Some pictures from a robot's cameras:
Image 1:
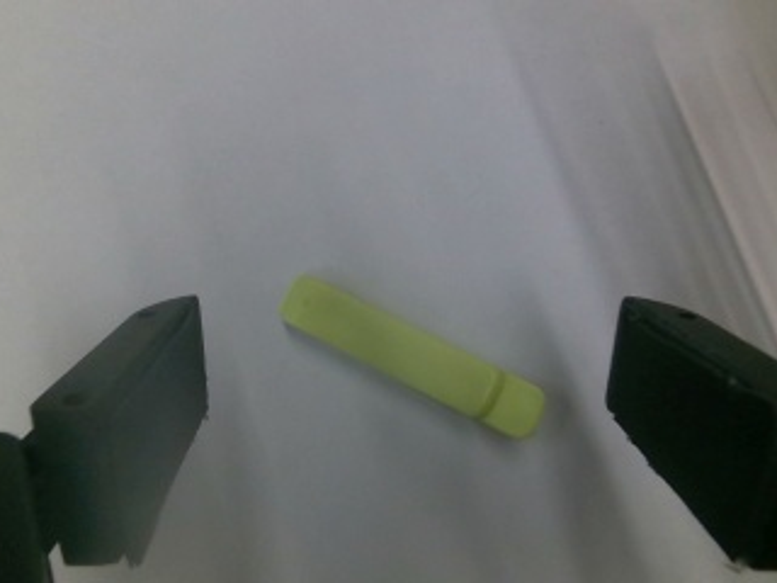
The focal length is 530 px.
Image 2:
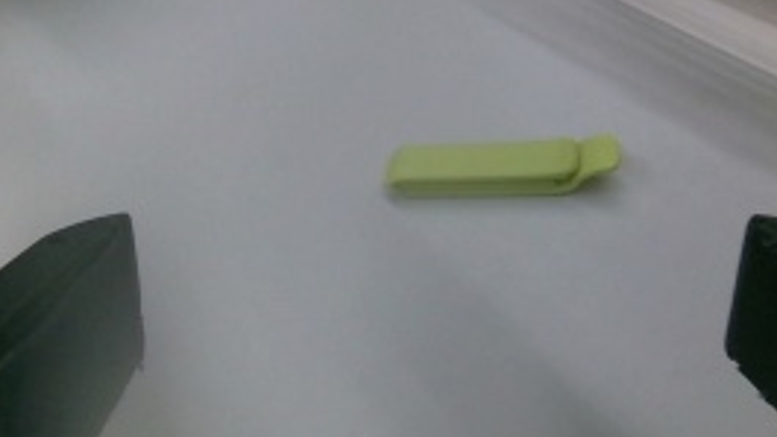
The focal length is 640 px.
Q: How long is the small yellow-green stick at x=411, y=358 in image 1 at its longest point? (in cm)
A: around 6.8 centimeters
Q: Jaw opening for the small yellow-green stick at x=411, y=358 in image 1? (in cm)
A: around 1.4 centimeters
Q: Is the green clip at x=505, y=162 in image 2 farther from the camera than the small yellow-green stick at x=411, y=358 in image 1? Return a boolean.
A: true
